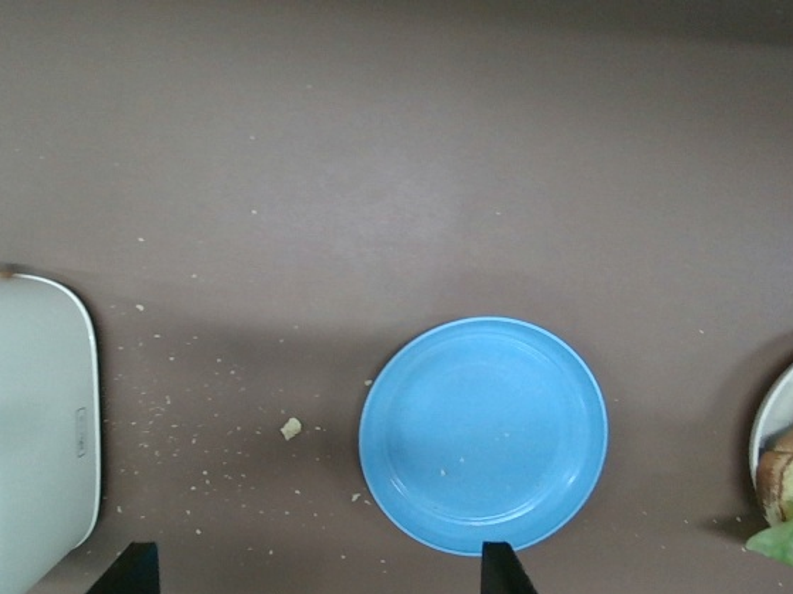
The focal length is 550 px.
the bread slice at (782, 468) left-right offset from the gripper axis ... right by 0.342 m
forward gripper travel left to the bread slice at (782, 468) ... 0.257 m
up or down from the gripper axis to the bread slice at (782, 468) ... down
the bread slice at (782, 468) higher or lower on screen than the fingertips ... higher
